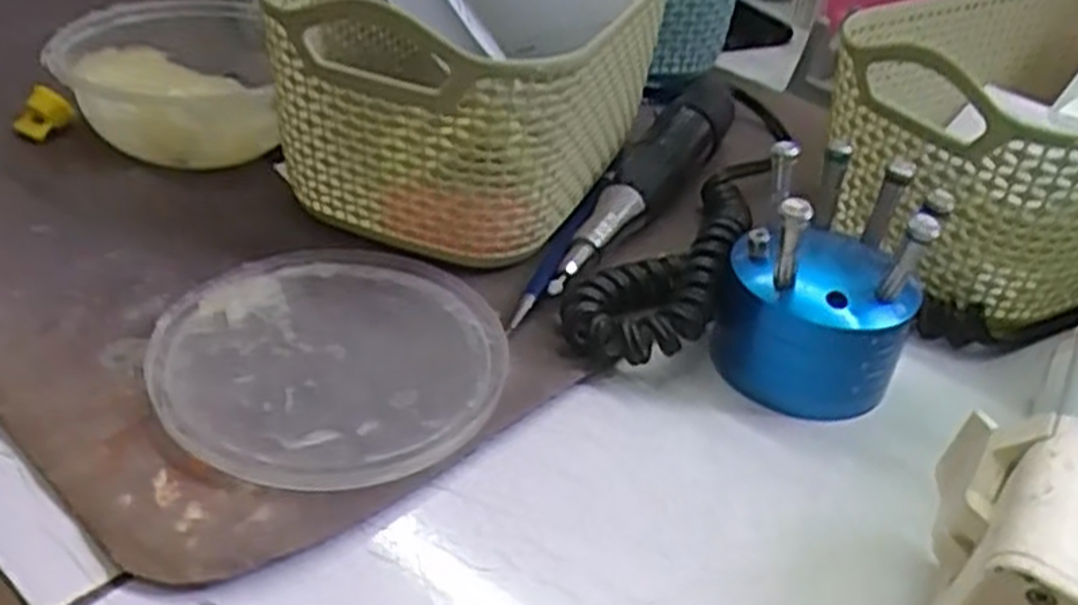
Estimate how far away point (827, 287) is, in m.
0.27
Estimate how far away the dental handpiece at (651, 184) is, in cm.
38.1
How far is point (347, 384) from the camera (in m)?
0.29
